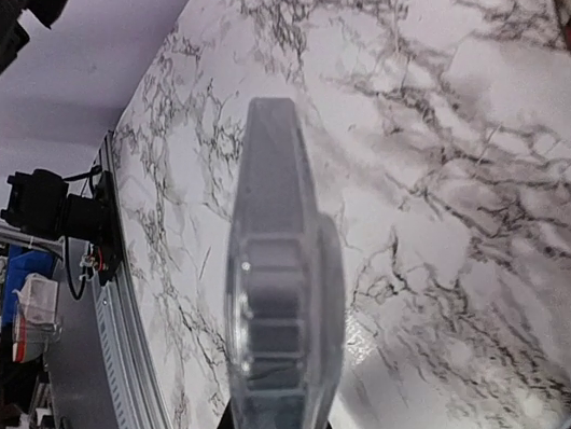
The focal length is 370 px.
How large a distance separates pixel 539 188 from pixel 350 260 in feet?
0.341

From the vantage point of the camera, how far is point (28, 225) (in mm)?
399

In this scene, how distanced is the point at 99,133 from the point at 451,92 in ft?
2.094

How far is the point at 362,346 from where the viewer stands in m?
0.179

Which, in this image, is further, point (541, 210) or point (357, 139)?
point (357, 139)

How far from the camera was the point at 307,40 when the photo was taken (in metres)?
0.268

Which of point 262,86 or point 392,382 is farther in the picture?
point 262,86

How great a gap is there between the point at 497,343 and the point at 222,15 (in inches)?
16.66

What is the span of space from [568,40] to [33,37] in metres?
0.662

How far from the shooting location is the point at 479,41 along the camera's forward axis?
0.165 m

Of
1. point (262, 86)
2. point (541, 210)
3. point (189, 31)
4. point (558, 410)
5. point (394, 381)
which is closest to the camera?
point (558, 410)

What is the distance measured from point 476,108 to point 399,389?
141mm

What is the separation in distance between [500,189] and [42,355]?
3.017ft

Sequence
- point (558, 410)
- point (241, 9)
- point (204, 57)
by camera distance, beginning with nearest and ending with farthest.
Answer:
point (558, 410)
point (241, 9)
point (204, 57)

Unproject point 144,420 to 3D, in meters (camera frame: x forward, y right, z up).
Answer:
(0.317, -0.140, -0.209)

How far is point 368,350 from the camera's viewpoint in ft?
0.577

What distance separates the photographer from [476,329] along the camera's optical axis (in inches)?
5.55

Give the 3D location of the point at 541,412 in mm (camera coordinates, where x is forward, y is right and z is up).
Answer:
(110, 103, -79)

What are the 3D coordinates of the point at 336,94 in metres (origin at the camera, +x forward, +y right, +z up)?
(0.233, 0.034, 0.078)

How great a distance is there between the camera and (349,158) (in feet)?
0.703

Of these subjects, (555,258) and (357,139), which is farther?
(357,139)

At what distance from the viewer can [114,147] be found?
57.2 cm

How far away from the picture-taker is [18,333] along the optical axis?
62.7cm
